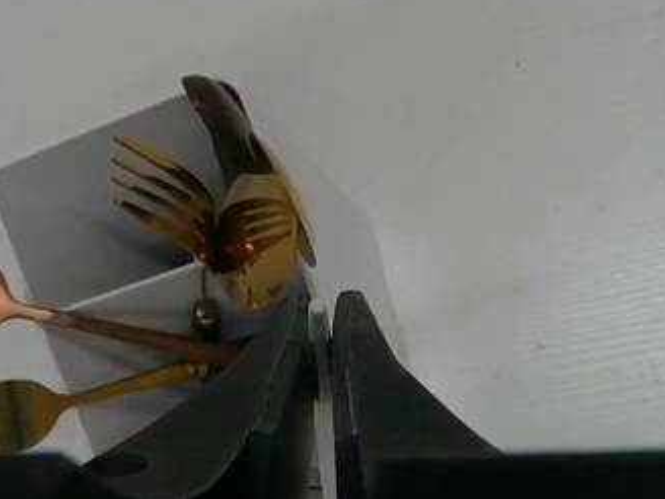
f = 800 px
**Camera-to-surface at 530,404 range? Round it. Say it as you would aloud.**
thirty-two centimetres

**Camera-to-surface at 428,242 range? Round it. Say it as you would aloud.**
thirty-five centimetres

**Camera-to-surface at 61,175 range? Round it. Say it as you would aloud.**
twenty-seven centimetres

